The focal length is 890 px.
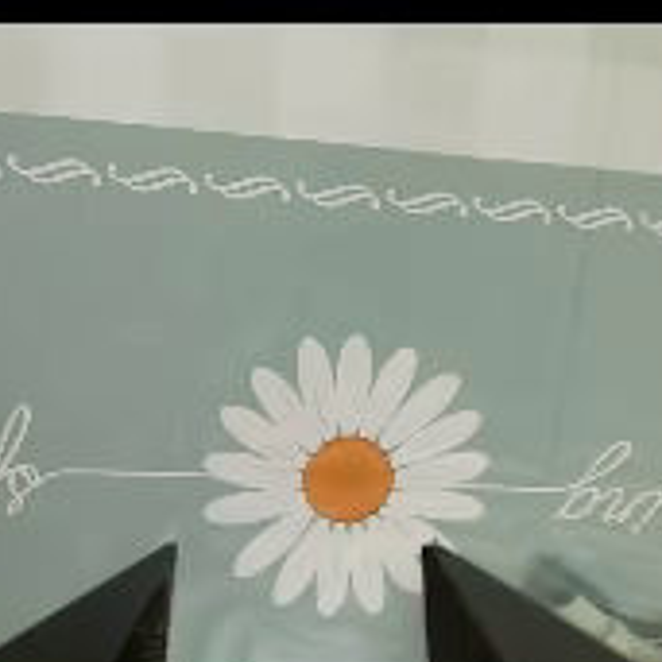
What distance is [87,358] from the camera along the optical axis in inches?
13.33

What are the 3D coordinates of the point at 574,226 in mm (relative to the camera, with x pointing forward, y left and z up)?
(365, -97, 42)

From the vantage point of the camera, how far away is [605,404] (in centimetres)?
38.2

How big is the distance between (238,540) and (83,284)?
12.2cm

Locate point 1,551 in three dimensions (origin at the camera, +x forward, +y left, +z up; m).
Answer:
(0.346, 0.132, -0.088)

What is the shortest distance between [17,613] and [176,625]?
0.213 ft

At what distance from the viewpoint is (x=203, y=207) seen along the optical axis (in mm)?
337

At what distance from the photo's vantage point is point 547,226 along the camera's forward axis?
363 millimetres

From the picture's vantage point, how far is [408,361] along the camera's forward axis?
0.363m

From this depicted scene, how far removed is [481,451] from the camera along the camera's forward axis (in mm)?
375

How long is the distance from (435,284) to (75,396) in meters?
0.149

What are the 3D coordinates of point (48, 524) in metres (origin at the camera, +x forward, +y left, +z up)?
(0.347, 0.113, -0.078)

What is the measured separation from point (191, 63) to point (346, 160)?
67 millimetres

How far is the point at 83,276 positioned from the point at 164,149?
5.6cm

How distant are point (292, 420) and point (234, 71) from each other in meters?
0.135

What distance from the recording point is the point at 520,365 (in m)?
0.372

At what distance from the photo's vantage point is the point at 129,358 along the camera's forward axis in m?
0.342

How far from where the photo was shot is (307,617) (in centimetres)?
37.5
